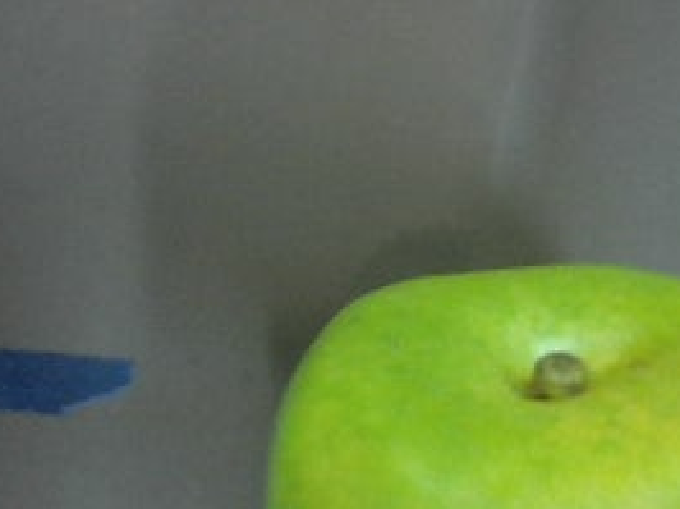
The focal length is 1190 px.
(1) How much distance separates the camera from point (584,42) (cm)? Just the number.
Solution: 18.3
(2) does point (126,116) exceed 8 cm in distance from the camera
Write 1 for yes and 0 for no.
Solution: 1
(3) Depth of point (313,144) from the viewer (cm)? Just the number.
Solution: 18.2
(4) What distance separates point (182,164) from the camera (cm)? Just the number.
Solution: 18.0
